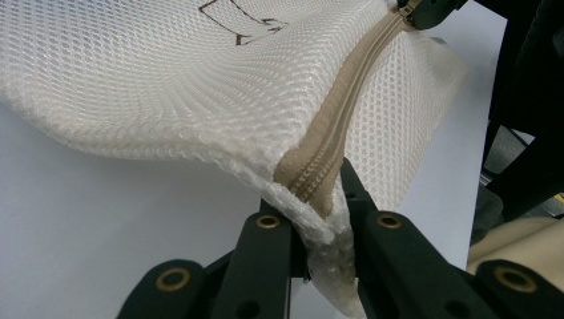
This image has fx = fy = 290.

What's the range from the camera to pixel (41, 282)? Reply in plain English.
Roughly 4.2 inches from the viewpoint.
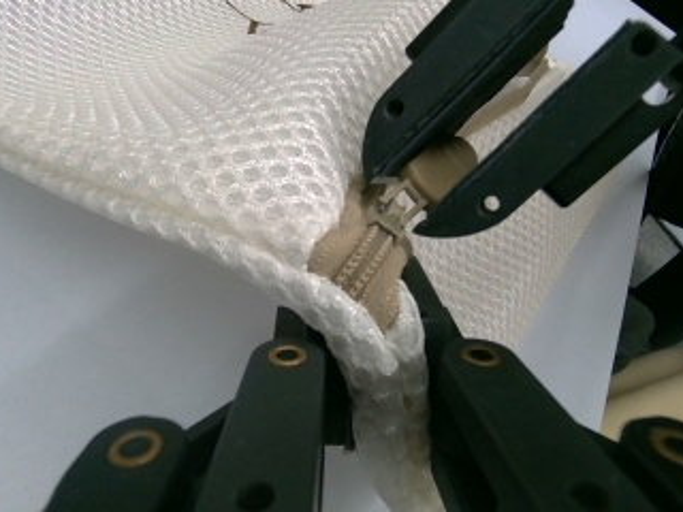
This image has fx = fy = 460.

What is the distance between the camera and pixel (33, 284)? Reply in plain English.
Somewhere near 4.6 inches.
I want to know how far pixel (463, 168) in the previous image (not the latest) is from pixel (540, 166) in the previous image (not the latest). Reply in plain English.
9.0 inches
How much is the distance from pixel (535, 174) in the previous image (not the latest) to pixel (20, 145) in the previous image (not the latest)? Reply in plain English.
19.1 inches or so.
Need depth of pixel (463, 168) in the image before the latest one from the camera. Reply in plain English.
About 8.1 inches.
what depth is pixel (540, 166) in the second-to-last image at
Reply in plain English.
It's 13.6 inches away.
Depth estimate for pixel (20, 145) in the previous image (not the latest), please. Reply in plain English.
Looks like 5.2 inches.
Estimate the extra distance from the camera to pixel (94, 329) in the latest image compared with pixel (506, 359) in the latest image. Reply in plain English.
My estimate is 2.0 inches.
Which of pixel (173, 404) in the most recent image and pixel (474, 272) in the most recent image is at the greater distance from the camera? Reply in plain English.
Farther: pixel (474, 272) in the most recent image
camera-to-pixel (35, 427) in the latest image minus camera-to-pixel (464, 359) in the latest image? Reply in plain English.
Estimated 1.3 inches.
